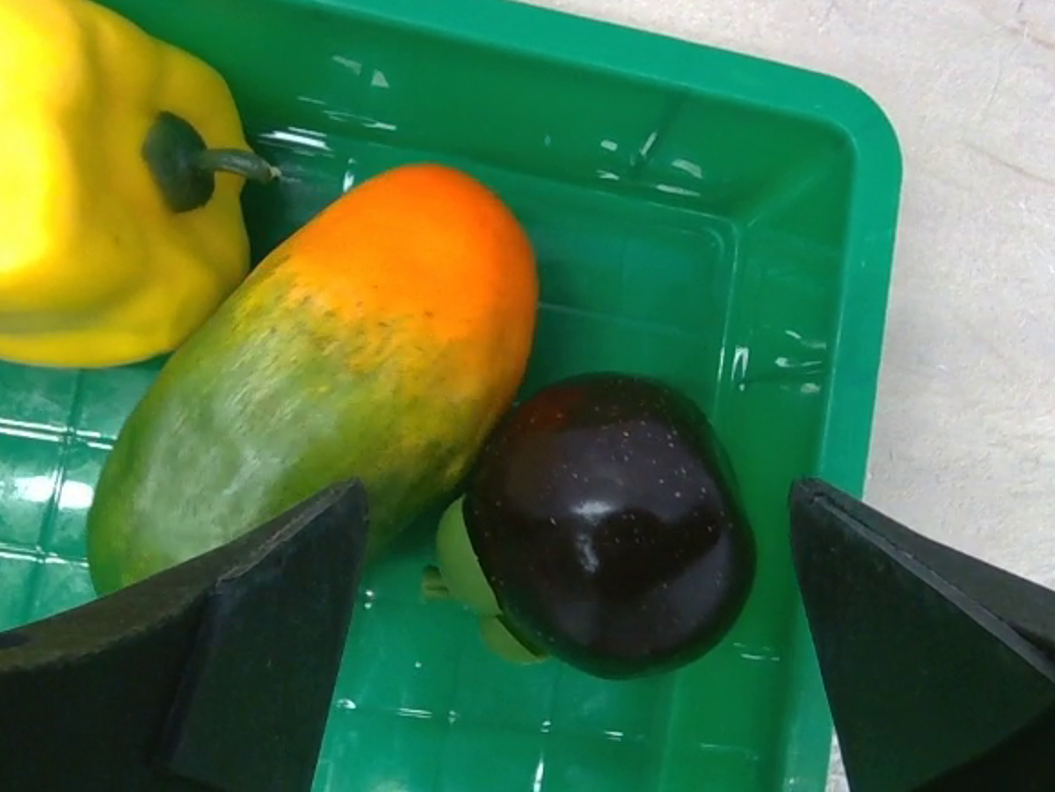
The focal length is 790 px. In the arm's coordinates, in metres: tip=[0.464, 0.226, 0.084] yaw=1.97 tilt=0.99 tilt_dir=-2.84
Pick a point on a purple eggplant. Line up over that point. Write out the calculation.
Purple eggplant: pixel (612, 520)
Going straight down, the gripper lands at: (576, 506)
Offset right in the image: about 0.006 m
Offset up in the image: about -0.003 m
Image right, in the arm's axes = (cos(yaw), sin(yaw)) = (cos(1.97), sin(1.97)) = (-0.389, 0.921)
Image up, in the arm's axes = (-sin(yaw), cos(yaw)) = (-0.921, -0.389)
Move = offset right * image right + offset up * image up = 0.006 * (-0.389, 0.921) + (-0.003) * (-0.921, -0.389) = (0.000, 0.007) m
Goal = tip + move = (0.464, 0.226) + (0.000, 0.007) = (0.464, 0.233) m
Distance to move = sqrt(0.000^2 + 0.007^2) = 0.007 m
Lined up before moving (within 0.02 m)? 0.007 < 0.02, so yes
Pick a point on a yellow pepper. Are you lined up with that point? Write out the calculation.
Yellow pepper: pixel (4, 175)
Going straight down, the gripper lands at: (576, 506)
Offset right in the image: about -0.098 m
Offset up in the image: about 0.053 m
Image right, in the arm's axes = (cos(yaw), sin(yaw)) = (cos(1.97), sin(1.97)) = (-0.389, 0.921)
Image up, in the arm's axes = (-sin(yaw), cos(yaw)) = (-0.921, -0.389)
Move = offset right * image right + offset up * image up = -0.098 * (-0.389, 0.921) + 0.053 * (-0.921, -0.389) = (-0.011, -0.111) m
Goal = tip + move = (0.464, 0.226) + (-0.011, -0.111) = (0.453, 0.115) m
Distance to move = sqrt((-0.011)^2 + (-0.111)^2) = 0.112 m
Lined up (within 0.02 m)? 0.112 >= 0.02, so no
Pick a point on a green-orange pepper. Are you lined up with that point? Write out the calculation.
Green-orange pepper: pixel (331, 375)
Going straight down, the gripper lands at: (576, 506)
Offset right in the image: about -0.047 m
Offset up in the image: about 0.024 m
Image right, in the arm's axes = (cos(yaw), sin(yaw)) = (cos(1.97), sin(1.97)) = (-0.389, 0.921)
Image up, in the arm's axes = (-sin(yaw), cos(yaw)) = (-0.921, -0.389)
Move = offset right * image right + offset up * image up = -0.047 * (-0.389, 0.921) + 0.024 * (-0.921, -0.389) = (-0.004, -0.053) m
Goal = tip + move = (0.464, 0.226) + (-0.004, -0.053) = (0.460, 0.173) m
Distance to move = sqrt((-0.004)^2 + (-0.053)^2) = 0.053 m
Lined up (within 0.02 m)? 0.053 >= 0.02, so no
